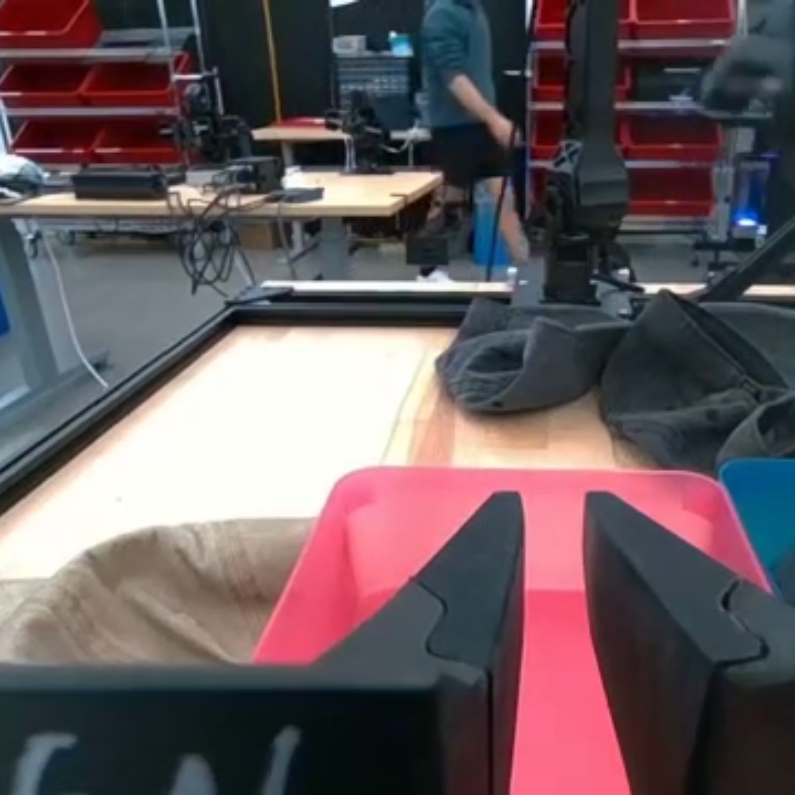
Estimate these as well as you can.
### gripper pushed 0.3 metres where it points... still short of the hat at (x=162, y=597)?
Nope.

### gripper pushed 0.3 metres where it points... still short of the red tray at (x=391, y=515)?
Nope.

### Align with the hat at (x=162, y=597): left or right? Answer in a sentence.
The side of the gripper that the hat at (x=162, y=597) is on is the left.

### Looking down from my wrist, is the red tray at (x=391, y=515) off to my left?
Yep.

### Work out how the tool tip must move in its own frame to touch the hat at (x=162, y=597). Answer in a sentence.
The fingertips will meet the hat at (x=162, y=597) after a gripper-frame move of 0.162 metres to the left, 0.140 metres down and 0.182 metres forward.

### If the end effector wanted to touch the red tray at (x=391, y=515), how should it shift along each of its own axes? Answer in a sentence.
The hand-frame displacement from the fingertips to the red tray at (x=391, y=515) is 0.061 metres to the left, 0.120 metres down and 0.224 metres forward.

